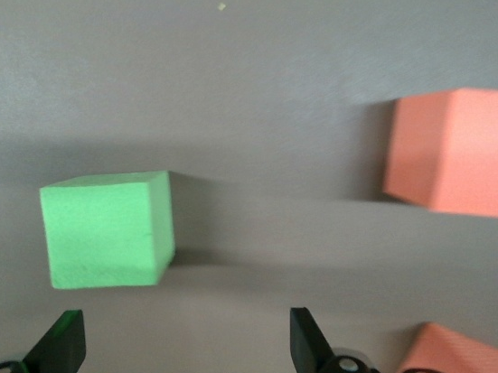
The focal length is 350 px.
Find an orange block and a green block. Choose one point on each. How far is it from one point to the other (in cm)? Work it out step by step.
Orange block: at (442, 161), depth ≈ 17.5 cm
Green block: at (107, 222), depth ≈ 18.4 cm
Difference in the image plane ≈ 17.5 cm
Depth difference = 18.4 - 17.5 = 0.9 cm
Straight-line distance = √(difference in the image plane² + depth difference²) = √(17.5² + 0.9²) = 17.5 cm
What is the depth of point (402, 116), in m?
0.219
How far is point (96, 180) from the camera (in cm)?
21.2
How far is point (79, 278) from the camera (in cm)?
18.9
